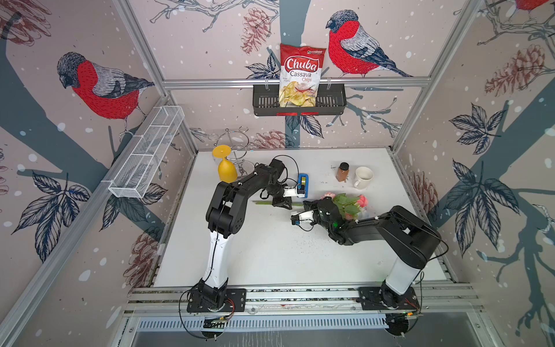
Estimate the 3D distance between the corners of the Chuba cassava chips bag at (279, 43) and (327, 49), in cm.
19.1
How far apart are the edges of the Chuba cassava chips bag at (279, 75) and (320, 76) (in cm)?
16.8
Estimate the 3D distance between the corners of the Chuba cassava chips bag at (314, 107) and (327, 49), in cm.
22.8
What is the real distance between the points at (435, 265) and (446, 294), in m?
0.10
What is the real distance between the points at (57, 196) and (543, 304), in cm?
129.3
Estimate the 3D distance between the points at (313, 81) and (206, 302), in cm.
90.3
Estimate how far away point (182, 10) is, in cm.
76.2
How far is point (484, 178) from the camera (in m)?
0.71
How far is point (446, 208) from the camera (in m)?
0.88
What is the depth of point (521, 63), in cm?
58.1
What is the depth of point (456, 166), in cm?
81.5
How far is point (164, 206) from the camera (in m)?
0.99
